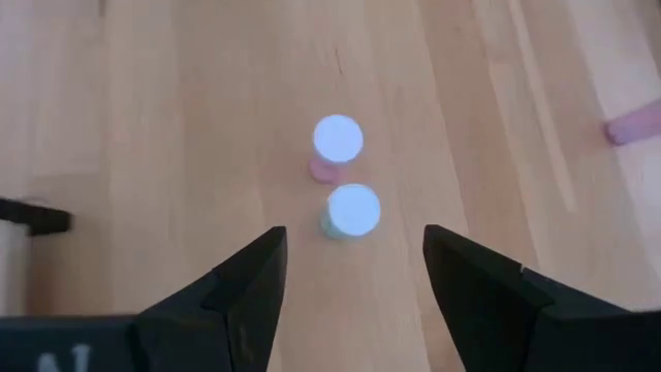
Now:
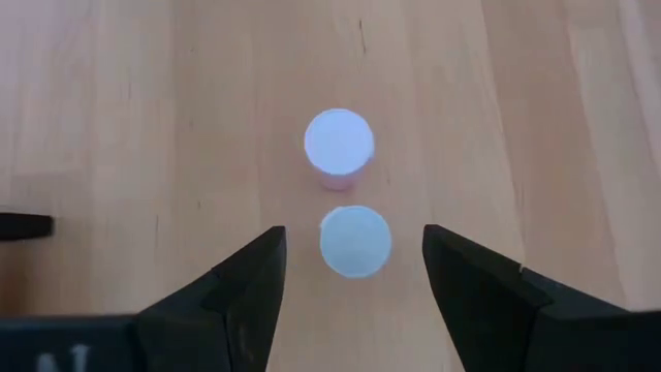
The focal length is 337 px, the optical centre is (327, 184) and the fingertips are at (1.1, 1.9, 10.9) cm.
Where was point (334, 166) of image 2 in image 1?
[337, 157]
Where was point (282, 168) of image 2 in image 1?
[279, 167]
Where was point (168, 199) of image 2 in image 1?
[180, 197]
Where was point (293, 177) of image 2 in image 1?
[288, 174]
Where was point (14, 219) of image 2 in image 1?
[34, 211]
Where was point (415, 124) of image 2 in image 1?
[384, 130]
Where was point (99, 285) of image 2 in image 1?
[113, 280]
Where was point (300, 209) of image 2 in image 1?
[294, 201]
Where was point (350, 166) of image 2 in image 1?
[347, 157]
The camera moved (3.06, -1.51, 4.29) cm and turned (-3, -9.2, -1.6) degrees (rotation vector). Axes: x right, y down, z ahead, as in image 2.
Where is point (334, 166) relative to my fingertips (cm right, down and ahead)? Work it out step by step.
In image 1: (337, 157)
Lens distortion: small
Without the rotation = (337, 157) rotated by (3, 9.2, 1.6) degrees = (393, 140)
Parallax in x = 393 − 334 = 59 px
Pixels from centre = 393 − 327 = 66 px
Depth = (focal length × move right − pixels from centre × move ahead) / parallax = (337 × 3.06 − 66 × 4.29) / 59 = (1031.22 − 283.14) / 59 = 748.08 / 59 = 12.7 cm
Right of the camera = (x − centre x) × depth / focal length = (334 − 327) × 12.7 / 337 = 0.3 cm
Down from the camera = (y − centre y) × depth / focal length = (166 − 184) × 12.7 / 337 = -0.7 cm
Offset = (right, down, depth) − fingertips = (0.3, -0.7, 12.7) − (1.1, 1.9, 10.9) = (-0.8, -2.6, 1.8) cm
Is that point where the fingertips would close? no
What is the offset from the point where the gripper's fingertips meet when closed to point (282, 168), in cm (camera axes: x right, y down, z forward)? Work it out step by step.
In image 1: (279, 167)
Lens distortion: small
Without the rotation = (279, 167) rotated by (3, 9.2, 1.6) degrees = (334, 149)
Parallax in x = 334 − 282 = 52 px
Pixels from centre = 334 − 327 = 7 px
Depth = (focal length × move right − pixels from centre × move ahead) / parallax = (337 × 3.06 − 7 × 4.29) / 52 = (1031.22 − 30.03) / 52 = 1001.19 / 52 = 19.3 cm
Right of the camera = (x − centre x) × depth / focal length = (282 − 327) × 19.3 / 337 = -2.6 cm
Down from the camera = (y − centre y) × depth / focal length = (168 − 184) × 19.3 / 337 = -0.9 cm
Offset = (right, down, depth) − fingertips = (-2.6, -0.9, 19.3) − (1.1, 1.9, 10.9) = (-3.7, -2.8, 8.4) cm
Is that point where the fingertips would close? no
